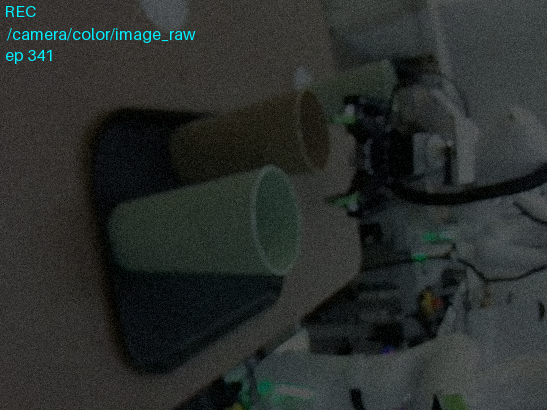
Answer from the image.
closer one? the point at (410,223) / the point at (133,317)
The point at (133,317), I think.
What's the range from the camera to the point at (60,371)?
The point at (60,371) sits about 39.7 centimeters away.
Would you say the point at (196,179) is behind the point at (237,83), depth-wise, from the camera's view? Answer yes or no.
No
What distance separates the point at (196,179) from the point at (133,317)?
It comes to 16.6 centimeters.
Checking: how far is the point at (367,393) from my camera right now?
Around 91.5 centimeters.
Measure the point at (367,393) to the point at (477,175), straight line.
That's roughly 46.7 centimeters.
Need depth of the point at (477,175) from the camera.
The point at (477,175) sits about 66.3 centimeters away.
